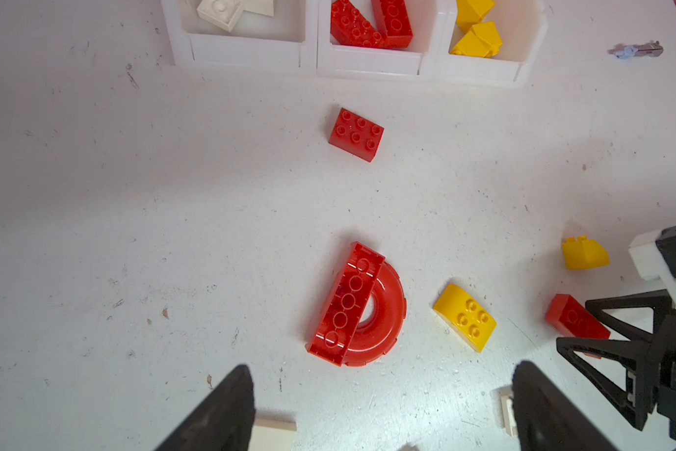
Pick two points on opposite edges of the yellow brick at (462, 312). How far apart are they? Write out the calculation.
Actual size ≈ 5.9 cm
Edges: (443, 293), (488, 338)
Size in the image = sqrt((488 - 443)^2 + (338 - 293)^2) = 64 px
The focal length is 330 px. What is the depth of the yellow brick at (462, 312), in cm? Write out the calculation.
Distance = focal length * actual size / size in the image = 330 * 5.9 / 64 = 30.4 cm
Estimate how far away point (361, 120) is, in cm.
32.8
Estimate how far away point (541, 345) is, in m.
0.357
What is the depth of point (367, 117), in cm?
35.5
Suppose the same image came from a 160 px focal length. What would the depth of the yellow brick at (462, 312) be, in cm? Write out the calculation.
Distance = focal length * actual size / size in the image = 160 * 5.9 / 64 = 14.8 cm
